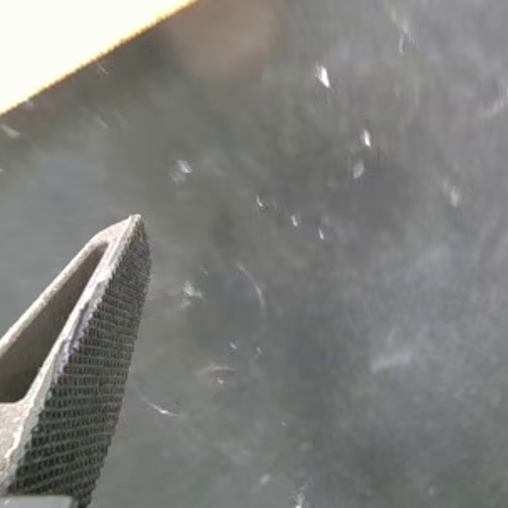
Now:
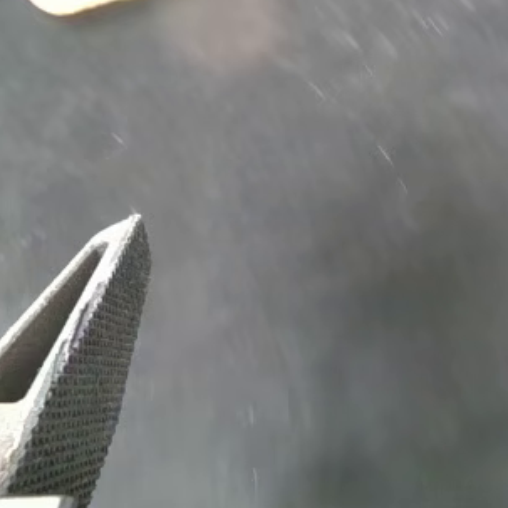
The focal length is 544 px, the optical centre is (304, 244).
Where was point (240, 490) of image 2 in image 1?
out of view
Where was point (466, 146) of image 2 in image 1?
[416, 446]
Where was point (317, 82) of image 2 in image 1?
[151, 390]
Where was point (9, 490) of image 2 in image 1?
on the gripper
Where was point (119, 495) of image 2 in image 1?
out of view
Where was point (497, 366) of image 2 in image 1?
out of view
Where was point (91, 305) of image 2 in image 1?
on the gripper
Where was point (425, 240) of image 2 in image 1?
out of view
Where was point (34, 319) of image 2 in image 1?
on the gripper
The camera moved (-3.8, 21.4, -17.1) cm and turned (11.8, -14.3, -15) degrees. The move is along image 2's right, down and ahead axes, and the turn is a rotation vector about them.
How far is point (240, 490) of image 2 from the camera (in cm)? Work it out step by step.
In image 1: out of view, so can't triangulate
Depth ≈ 29.5 cm
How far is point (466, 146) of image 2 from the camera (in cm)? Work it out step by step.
In image 1: (416, 446)
Lens distortion: small
With the camera's turn undone = (416, 446) rotated by (-11.8, 14.3, 15) degrees = (504, 657)
Parallax in y = 657 - 146 = 511 px
Pixels from centre = 657 - 244 = 413 px
Depth = (focal length * move down - pixels from centre * move ahead) / parallax = (544 * 21.4 - 413 * (-17.1)) / 511 = (11641.6 - (-7062.3)) / 511 = 18703.9 / 511 = 36.6 cm
